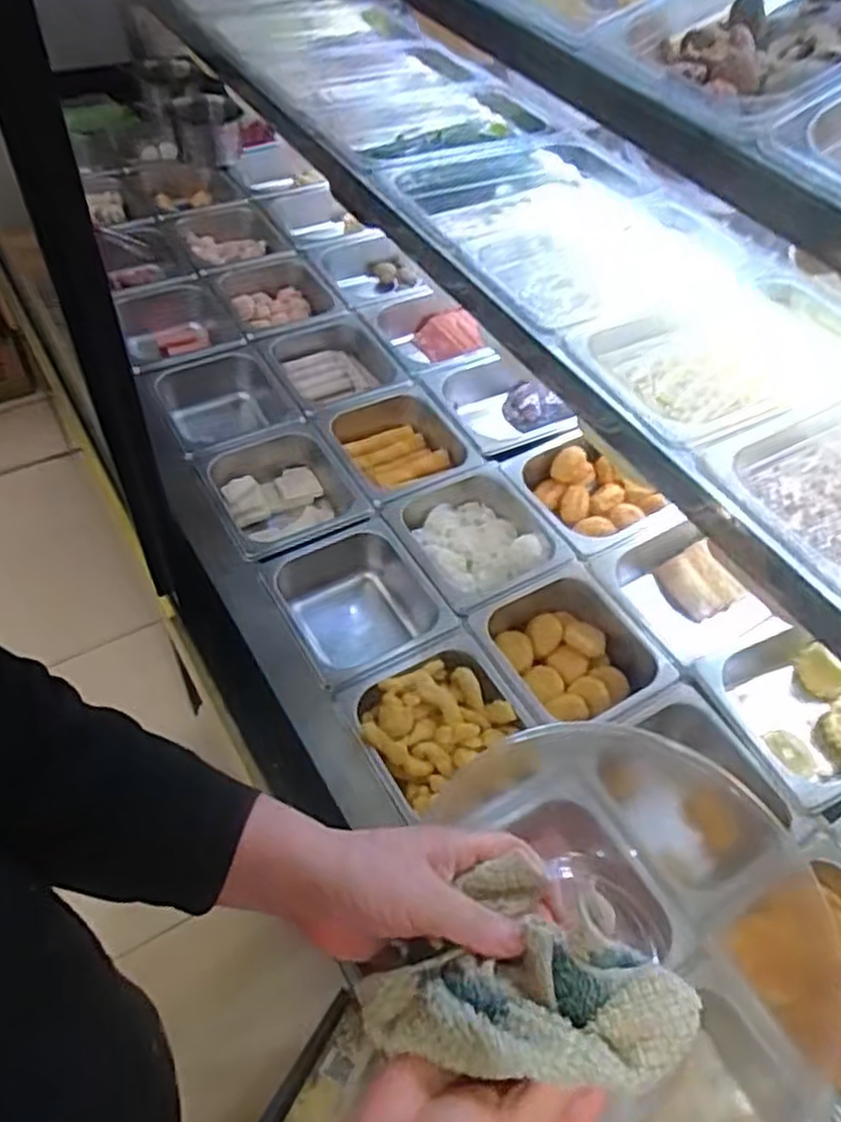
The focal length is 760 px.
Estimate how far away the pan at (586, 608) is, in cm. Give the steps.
Endpoints: (530, 583), (622, 719)
Real size ~ 17.4 cm
Size in the image = sqrt((622 - 530)**2 + (719 - 583)**2) = 164 px
Depth = focal length * real size / size in the image = 760 * 17.4 / 164 = 80.6 cm
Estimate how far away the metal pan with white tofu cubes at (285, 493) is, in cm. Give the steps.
Endpoints: (214, 517), (341, 465)
Real size ~ 16.6 cm
Size in the image = sqrt((341 - 214)**2 + (517 - 465)**2) = 137 px
Depth = focal length * real size / size in the image = 760 * 16.6 / 137 = 92.1 cm
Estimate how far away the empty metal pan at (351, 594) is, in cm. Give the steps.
Endpoints: (294, 636), (421, 570)
Real size ~ 15.7 cm
Size in the image = sqrt((421 - 294)**2 + (636 - 570)**2) = 143 px
Depth = focal length * real size / size in the image = 760 * 15.7 / 143 = 83.4 cm
